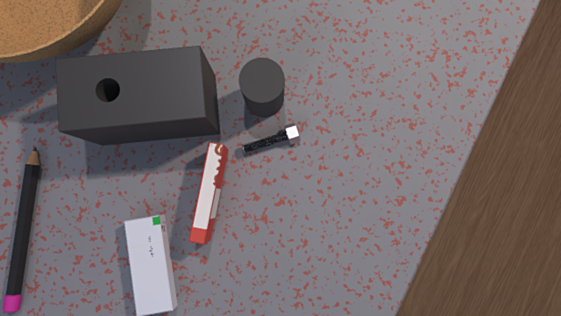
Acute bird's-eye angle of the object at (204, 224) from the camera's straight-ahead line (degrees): 9°
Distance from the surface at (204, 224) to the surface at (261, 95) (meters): 0.090 metres
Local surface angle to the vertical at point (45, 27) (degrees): 90°
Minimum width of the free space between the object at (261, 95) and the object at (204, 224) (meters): 0.031 metres
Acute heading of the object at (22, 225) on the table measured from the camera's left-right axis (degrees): 85°
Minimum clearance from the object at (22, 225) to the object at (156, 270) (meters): 0.067 metres
